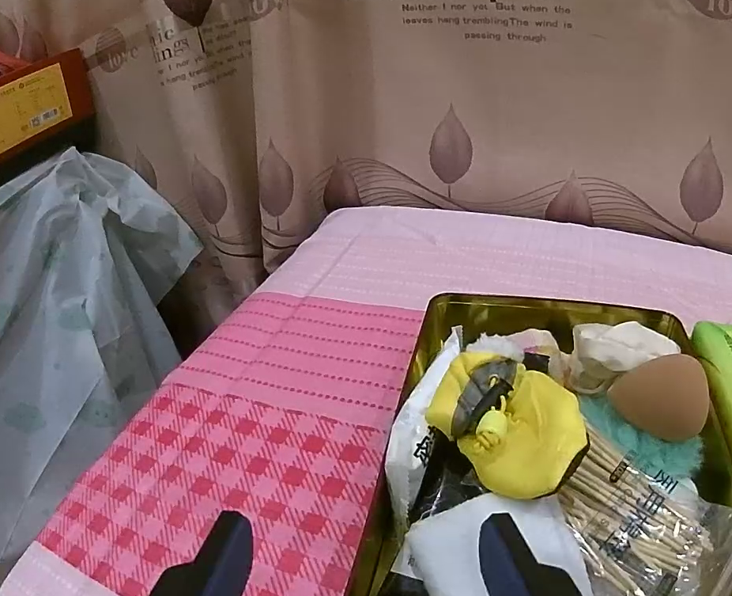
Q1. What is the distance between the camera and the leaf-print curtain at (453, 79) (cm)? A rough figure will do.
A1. around 50 cm

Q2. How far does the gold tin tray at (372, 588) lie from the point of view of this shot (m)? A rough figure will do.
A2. around 0.18 m

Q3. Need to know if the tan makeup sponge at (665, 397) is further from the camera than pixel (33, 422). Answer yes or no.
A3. no

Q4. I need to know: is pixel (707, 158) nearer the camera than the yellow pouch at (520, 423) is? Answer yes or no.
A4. no

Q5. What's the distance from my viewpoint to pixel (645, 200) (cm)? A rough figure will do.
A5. around 47 cm

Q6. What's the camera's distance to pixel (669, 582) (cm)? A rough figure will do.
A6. around 14 cm

